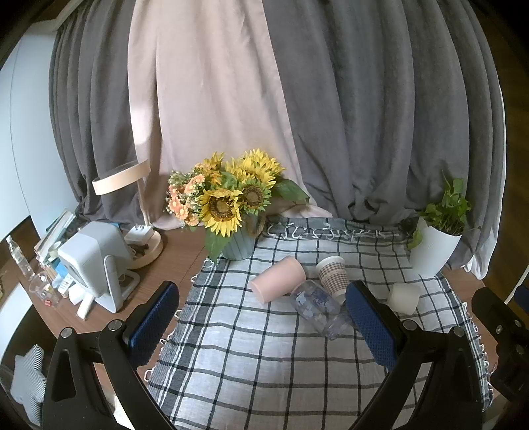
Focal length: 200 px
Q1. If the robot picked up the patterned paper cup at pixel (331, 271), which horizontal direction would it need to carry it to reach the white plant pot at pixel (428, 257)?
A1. Right.

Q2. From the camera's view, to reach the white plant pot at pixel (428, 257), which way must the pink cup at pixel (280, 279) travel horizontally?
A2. Right.

